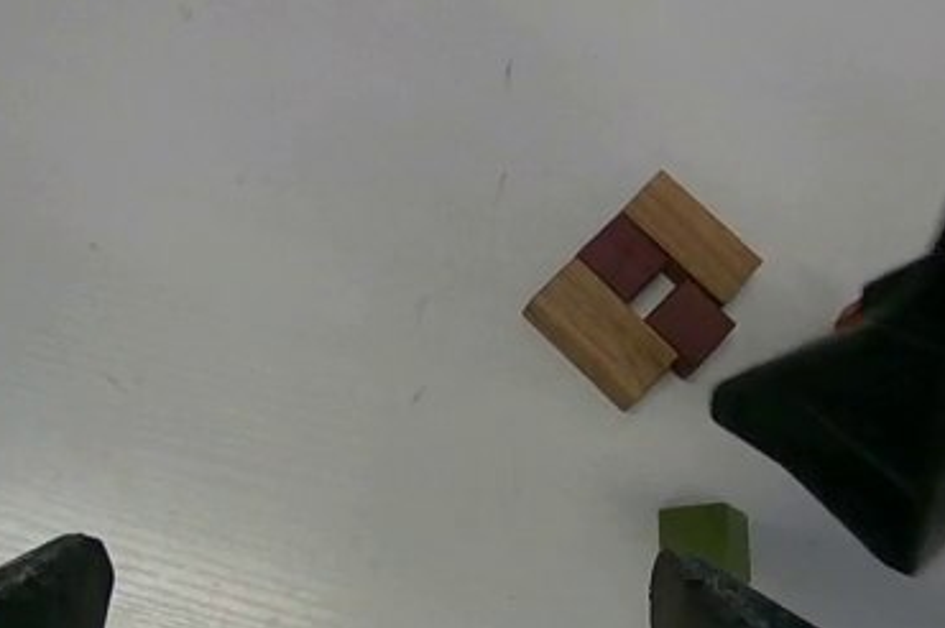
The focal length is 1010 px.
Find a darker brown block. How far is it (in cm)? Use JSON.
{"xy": [621, 254], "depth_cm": 41.5}
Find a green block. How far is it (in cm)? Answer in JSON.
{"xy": [711, 529], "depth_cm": 39.4}
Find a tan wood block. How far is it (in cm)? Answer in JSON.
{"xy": [581, 317], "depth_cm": 40.5}
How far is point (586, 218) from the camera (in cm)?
43.2
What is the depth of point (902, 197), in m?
0.47
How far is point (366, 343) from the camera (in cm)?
40.1
